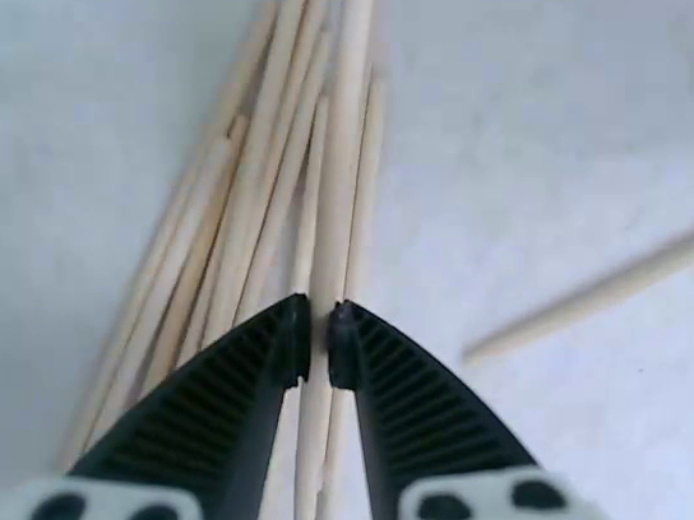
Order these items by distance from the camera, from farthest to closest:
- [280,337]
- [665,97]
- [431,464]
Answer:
[665,97]
[280,337]
[431,464]

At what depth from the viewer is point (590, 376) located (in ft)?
0.569

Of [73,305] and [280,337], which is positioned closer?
[280,337]

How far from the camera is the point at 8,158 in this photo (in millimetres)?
170

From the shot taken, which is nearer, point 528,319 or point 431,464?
point 431,464

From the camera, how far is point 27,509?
0.241ft

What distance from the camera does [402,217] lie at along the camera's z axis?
0.551 feet

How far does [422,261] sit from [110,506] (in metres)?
0.113

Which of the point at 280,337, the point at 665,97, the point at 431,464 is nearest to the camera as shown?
the point at 431,464

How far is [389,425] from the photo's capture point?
0.317 feet

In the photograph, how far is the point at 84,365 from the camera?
0.179m

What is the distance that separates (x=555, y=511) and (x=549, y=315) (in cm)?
10.3

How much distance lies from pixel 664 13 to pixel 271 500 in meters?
0.184

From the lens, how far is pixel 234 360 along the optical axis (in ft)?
0.365

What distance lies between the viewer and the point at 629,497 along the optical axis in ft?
0.589

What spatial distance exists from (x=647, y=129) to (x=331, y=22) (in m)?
0.094

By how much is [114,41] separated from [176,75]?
0.020m

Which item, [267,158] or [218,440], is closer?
[218,440]

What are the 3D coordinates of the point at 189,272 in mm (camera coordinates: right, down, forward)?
(-47, 4, 173)

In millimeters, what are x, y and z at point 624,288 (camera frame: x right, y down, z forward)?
(81, 8, 169)

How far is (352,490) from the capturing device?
0.180m

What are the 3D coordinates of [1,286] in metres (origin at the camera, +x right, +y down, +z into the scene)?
(-0.105, 0.008, 0.176)

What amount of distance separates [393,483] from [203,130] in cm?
11.8
